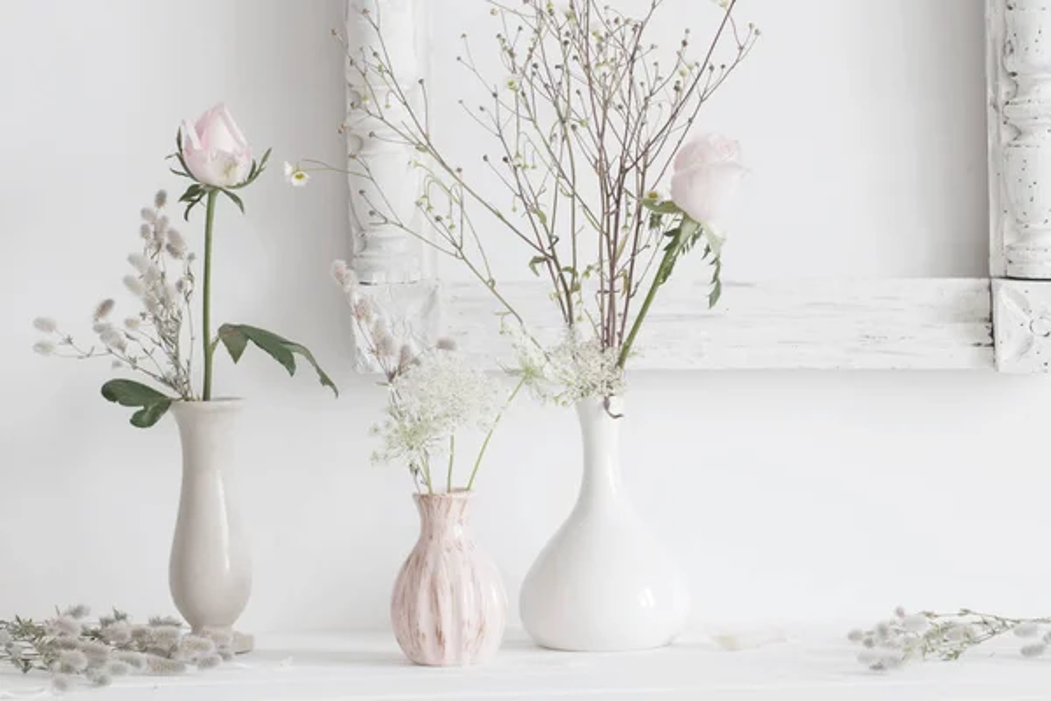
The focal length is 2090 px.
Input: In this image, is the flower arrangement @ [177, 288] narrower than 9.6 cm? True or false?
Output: false
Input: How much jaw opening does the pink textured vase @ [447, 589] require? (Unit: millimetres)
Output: 68 mm
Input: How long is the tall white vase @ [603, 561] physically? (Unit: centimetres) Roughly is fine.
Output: 16 cm
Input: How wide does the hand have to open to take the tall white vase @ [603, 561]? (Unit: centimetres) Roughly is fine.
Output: 9 cm
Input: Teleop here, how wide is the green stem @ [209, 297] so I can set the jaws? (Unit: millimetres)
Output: 6 mm
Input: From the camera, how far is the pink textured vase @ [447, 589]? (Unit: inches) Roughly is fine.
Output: 51 in
